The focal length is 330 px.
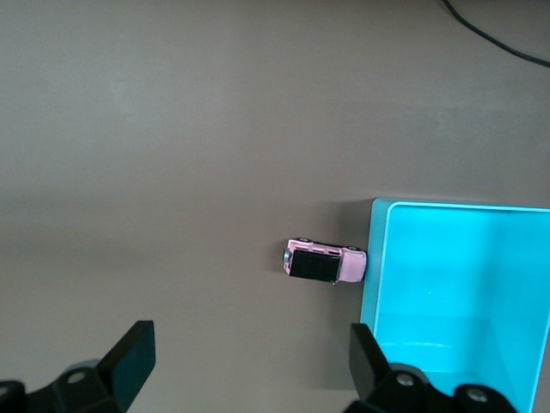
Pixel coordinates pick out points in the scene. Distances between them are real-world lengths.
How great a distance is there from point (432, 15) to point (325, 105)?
0.20m

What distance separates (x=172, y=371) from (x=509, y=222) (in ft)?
2.01

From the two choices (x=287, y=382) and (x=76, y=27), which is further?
(x=287, y=382)

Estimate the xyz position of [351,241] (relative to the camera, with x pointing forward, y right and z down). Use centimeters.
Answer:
(53.5, 12.0, 5.4)

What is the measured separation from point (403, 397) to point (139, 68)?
523 millimetres

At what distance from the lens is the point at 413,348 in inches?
22.38

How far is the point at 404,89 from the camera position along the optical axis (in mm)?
492

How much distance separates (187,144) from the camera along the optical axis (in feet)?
1.65

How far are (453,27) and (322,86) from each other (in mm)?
206

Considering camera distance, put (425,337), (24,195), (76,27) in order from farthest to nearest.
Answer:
(425,337) > (24,195) > (76,27)

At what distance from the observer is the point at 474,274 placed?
546 millimetres

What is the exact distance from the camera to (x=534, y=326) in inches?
18.71

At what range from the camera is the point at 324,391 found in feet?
1.91

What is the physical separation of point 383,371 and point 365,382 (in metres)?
0.01

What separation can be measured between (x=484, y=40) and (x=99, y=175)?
0.61 meters

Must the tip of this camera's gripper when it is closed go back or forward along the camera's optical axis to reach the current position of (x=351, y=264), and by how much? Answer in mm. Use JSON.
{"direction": "forward", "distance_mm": 346}

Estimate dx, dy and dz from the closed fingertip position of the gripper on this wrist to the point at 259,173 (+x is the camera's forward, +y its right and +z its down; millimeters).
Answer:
(349, -15, -113)

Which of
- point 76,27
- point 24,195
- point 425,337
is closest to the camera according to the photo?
point 76,27

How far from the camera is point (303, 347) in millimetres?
566

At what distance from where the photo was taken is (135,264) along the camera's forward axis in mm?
535

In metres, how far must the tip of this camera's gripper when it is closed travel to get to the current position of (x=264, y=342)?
0.43

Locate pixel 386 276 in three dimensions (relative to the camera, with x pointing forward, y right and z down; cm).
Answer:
(54.6, 18.0, 11.3)

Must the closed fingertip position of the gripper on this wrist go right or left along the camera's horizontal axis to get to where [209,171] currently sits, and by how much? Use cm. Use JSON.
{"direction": "left", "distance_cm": 9.3}

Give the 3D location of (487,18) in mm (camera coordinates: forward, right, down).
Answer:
(476, 305, -274)

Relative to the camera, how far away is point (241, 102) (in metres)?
0.49
